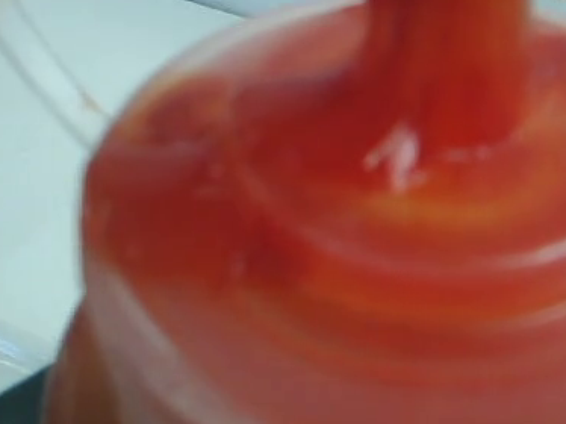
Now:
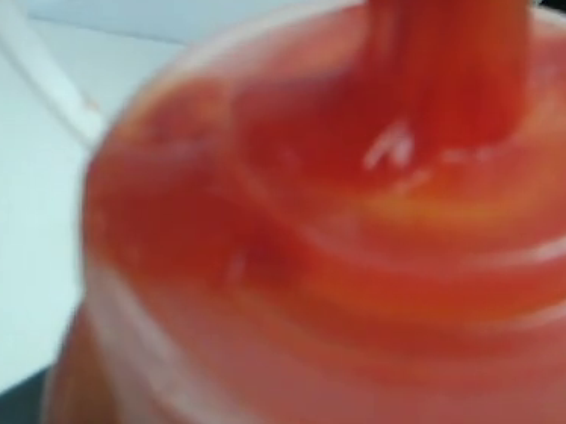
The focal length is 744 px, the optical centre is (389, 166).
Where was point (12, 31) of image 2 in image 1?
[154, 8]
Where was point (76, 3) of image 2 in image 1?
out of view
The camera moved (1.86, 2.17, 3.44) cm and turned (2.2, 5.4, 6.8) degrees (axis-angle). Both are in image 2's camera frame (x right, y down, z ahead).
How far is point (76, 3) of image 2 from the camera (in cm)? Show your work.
Same point in image 1: out of view, so can't triangulate
Depth ≈ 57.0 cm
